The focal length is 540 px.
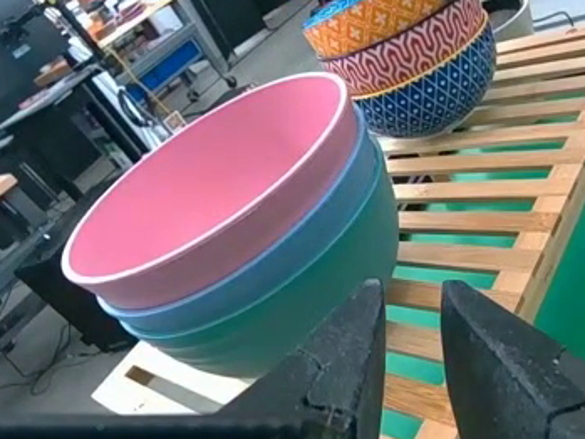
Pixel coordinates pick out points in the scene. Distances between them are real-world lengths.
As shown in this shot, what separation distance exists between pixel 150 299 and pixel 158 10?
517.2 centimetres

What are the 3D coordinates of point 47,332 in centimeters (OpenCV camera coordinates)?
(-127.5, 59.5, 305.4)

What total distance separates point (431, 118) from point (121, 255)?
8.02 inches

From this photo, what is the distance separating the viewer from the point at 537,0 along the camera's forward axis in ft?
9.784

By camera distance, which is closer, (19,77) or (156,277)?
(156,277)

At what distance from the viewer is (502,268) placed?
252 mm

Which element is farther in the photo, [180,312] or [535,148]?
[535,148]

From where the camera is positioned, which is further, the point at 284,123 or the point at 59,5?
the point at 59,5

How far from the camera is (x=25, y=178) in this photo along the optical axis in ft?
10.138

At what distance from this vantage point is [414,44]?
0.320m

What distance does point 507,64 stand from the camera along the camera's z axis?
41.3cm

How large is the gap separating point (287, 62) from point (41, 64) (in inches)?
80.83

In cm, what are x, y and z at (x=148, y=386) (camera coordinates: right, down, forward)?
(-8.7, 10.3, 35.1)

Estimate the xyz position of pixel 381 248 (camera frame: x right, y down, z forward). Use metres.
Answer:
(0.040, 0.013, 0.240)

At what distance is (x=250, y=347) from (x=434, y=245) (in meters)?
0.124

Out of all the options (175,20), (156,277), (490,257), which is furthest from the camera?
(175,20)

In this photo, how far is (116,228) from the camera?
0.288 m

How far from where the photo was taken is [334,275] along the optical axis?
0.718 ft

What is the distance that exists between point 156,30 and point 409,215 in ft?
16.623

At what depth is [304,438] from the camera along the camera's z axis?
0.036m

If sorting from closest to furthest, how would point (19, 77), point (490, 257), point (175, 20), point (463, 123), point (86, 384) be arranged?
point (490, 257)
point (463, 123)
point (86, 384)
point (19, 77)
point (175, 20)

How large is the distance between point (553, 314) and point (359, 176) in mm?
283

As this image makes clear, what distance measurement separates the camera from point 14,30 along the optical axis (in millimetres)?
2956
